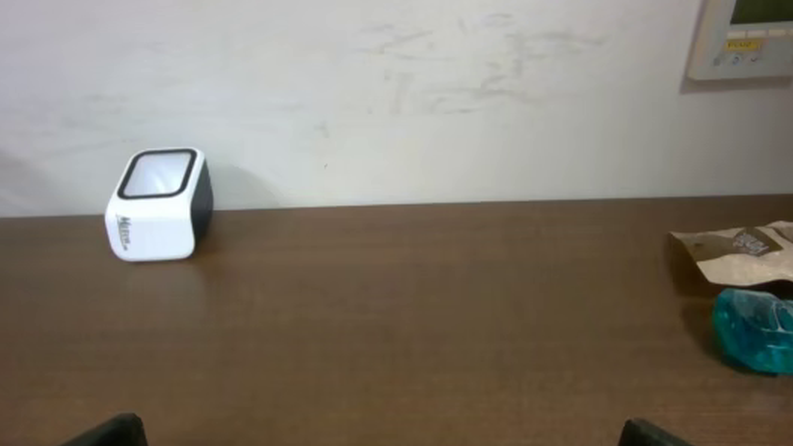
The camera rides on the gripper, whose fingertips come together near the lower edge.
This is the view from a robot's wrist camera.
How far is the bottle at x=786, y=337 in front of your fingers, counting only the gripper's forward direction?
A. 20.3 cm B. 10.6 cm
A
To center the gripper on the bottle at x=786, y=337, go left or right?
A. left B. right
B
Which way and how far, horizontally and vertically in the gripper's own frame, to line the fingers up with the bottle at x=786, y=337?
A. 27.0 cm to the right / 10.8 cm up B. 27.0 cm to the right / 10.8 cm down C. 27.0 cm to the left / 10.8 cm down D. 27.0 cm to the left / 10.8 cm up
B
